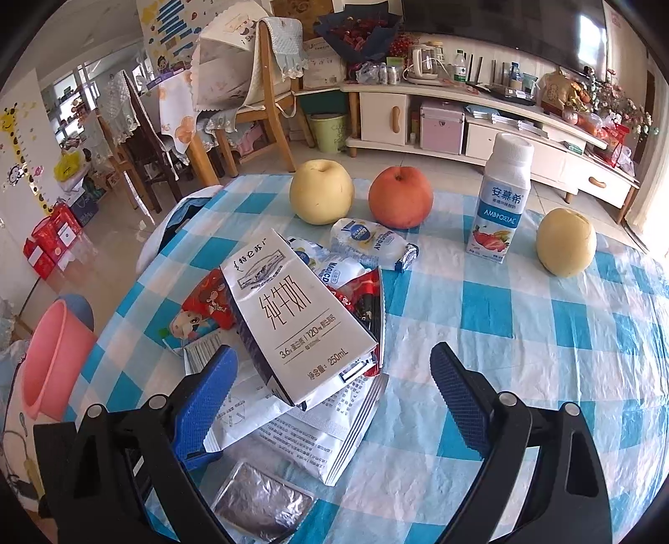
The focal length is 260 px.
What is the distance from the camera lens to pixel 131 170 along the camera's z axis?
1.206 metres

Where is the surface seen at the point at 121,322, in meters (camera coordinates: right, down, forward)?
(-0.296, 0.062, 0.259)

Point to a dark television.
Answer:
(501, 29)

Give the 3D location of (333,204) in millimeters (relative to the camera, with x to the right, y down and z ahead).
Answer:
(-4, -82, 286)

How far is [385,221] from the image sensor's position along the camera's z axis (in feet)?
0.936

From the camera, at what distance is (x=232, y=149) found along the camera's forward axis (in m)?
1.423

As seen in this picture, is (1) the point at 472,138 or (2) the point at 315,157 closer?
(1) the point at 472,138

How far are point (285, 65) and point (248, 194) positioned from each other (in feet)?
3.457

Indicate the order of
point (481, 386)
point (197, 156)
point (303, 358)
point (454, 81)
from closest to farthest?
1. point (481, 386)
2. point (303, 358)
3. point (454, 81)
4. point (197, 156)

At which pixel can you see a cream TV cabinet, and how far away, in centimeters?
(480, 121), 92.3 centimeters

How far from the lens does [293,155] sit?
1.518 meters

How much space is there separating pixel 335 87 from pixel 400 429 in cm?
147.2

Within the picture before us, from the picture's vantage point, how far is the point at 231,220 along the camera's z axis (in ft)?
1.191

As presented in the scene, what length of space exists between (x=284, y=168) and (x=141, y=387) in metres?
1.450

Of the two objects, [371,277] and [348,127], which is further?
[348,127]

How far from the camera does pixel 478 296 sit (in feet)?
0.748

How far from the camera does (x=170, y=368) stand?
21.6cm

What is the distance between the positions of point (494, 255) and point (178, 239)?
0.437 m

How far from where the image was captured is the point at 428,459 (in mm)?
146

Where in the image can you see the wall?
(16, 142)
